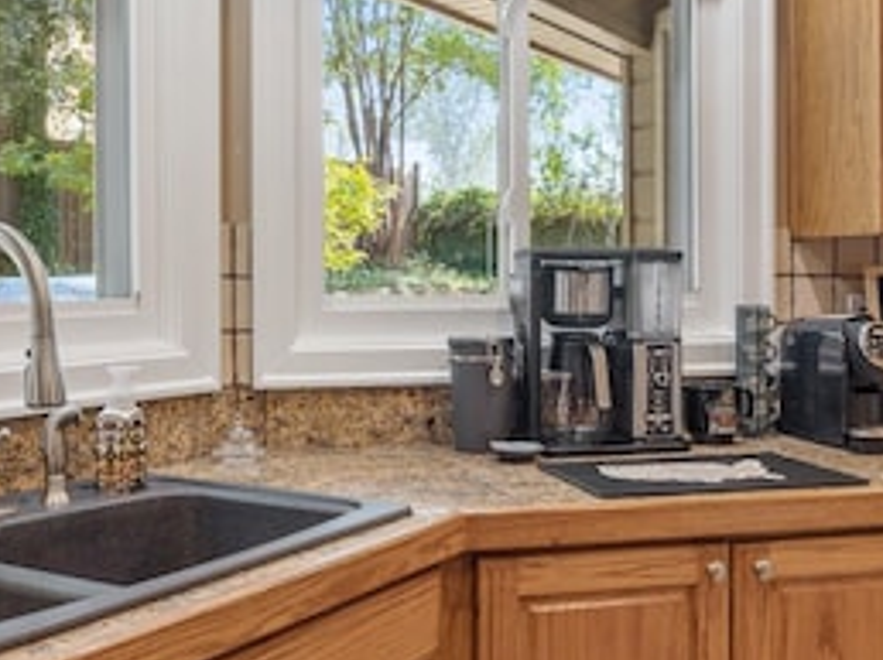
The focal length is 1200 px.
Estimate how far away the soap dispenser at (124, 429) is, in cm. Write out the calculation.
Endpoints: (121, 364), (121, 493)
Physical span ≈ 19.4 cm
Apparent span = 493 − 364 = 129 px
Distance = focal length × physical span / apparent span = 1200 × 19.4 / 129 = 180.5 cm
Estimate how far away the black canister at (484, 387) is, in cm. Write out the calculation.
Endpoints: (483, 336), (485, 452)
Physical span ≈ 21.6 cm
Apparent span = √((485 − 483)² + (452 − 336)²) = 116 px
Distance = focal length × physical span / apparent span = 1200 × 21.6 / 116 = 223.4 cm
